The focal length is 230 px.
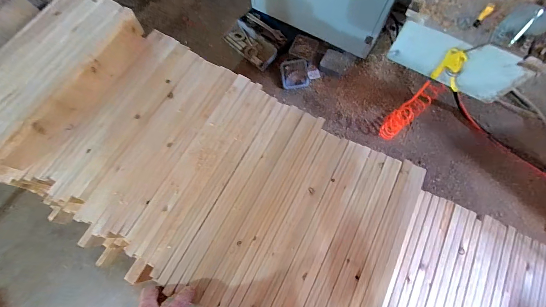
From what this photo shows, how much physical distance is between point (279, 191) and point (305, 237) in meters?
0.115

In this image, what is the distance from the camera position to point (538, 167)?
1.219m

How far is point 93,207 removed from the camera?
52.1cm

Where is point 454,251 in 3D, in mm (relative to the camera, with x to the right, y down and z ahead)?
(439, 237, 569)

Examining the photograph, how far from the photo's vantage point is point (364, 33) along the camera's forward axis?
1.256m

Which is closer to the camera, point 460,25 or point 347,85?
point 460,25

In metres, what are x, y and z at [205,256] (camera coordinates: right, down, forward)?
(-0.140, 0.214, 0.486)

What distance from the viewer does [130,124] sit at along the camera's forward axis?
1.961ft

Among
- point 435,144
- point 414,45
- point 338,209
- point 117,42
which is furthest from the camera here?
point 435,144

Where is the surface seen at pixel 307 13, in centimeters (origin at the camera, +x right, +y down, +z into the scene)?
(20.3, -82.6, 138.3)

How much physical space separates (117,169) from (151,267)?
0.781ft

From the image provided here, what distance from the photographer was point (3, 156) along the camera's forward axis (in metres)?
0.516

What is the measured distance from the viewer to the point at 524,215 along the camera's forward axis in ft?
3.844

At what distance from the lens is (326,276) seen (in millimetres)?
476

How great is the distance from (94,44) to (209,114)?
0.345 m

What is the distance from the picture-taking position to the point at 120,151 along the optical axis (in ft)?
1.875

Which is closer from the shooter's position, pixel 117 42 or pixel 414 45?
pixel 117 42

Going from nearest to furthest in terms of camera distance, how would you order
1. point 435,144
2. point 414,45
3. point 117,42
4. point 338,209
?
point 338,209 → point 117,42 → point 414,45 → point 435,144

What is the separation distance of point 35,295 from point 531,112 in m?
2.683

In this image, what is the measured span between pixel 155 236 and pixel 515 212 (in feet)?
5.318

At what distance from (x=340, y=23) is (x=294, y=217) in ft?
4.082

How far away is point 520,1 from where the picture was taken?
27.13 inches
